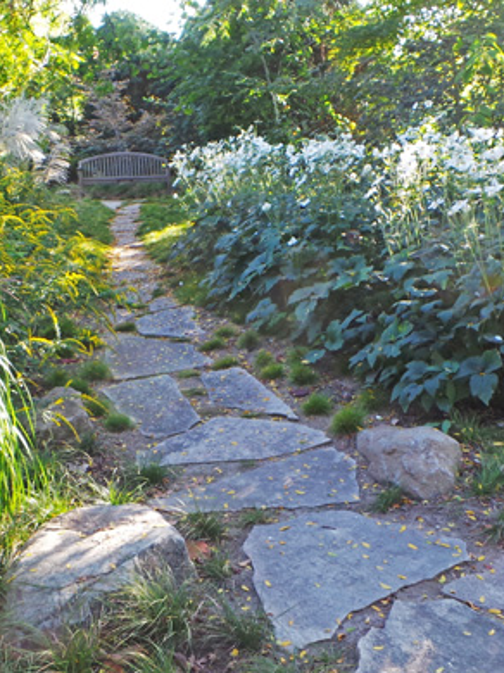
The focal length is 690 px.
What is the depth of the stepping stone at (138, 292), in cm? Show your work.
Edges: (119, 290), (158, 287)
Real span ≈ 32.8 cm
Apparent span = sqrt((158 - 119)^2 + (290 - 287)^2) = 39 px
Distance from the camera = focal length * real span / apparent span = 690 * 32.8 / 39 = 580.3 cm
